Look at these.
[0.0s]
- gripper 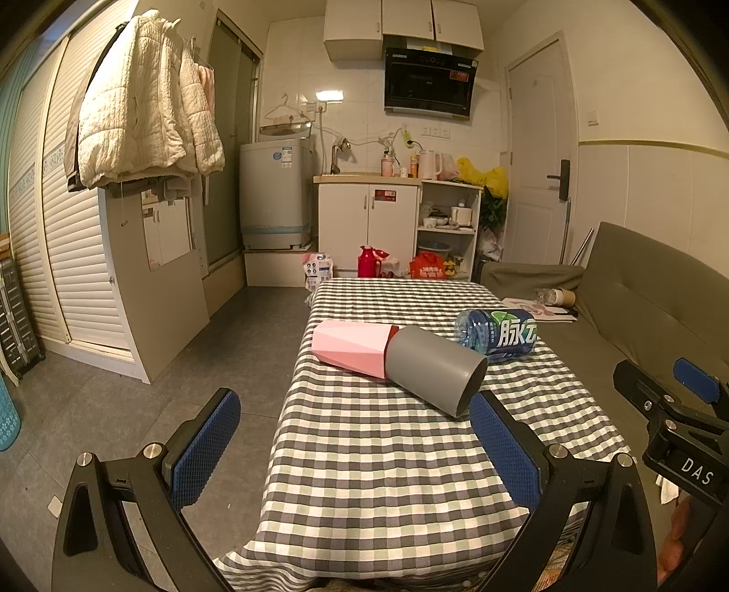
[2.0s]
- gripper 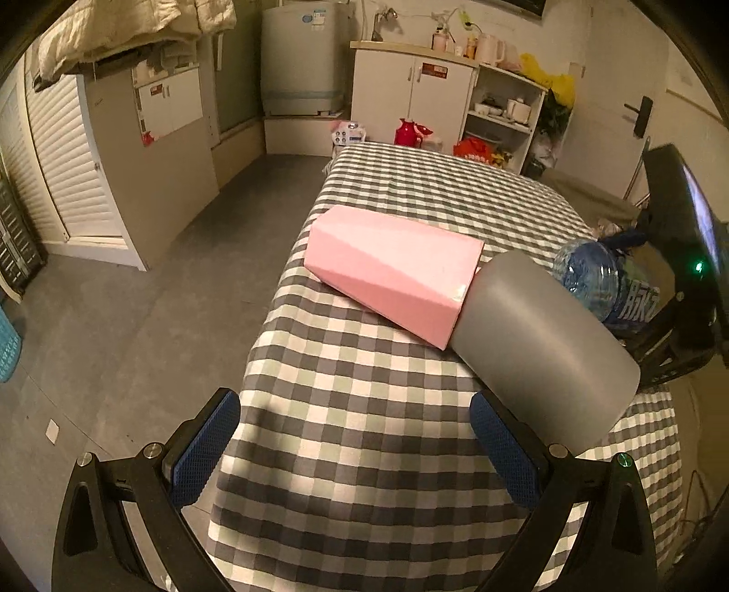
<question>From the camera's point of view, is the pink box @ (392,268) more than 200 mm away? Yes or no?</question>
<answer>no</answer>
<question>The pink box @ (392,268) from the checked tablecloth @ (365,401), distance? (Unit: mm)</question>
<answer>approximately 69 mm</answer>
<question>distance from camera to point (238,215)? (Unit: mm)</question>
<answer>approximately 1137 mm</answer>
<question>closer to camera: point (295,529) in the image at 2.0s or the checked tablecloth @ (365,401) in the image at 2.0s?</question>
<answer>point (295,529) in the image at 2.0s</answer>
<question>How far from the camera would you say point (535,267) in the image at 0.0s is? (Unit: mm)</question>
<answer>approximately 1063 mm</answer>
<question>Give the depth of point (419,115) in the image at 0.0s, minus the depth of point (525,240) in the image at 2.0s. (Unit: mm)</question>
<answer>1614 mm</answer>
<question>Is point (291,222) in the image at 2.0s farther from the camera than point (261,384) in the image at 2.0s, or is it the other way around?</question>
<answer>point (291,222) in the image at 2.0s</answer>
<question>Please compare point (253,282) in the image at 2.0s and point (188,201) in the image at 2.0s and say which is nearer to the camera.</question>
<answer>point (253,282) in the image at 2.0s</answer>
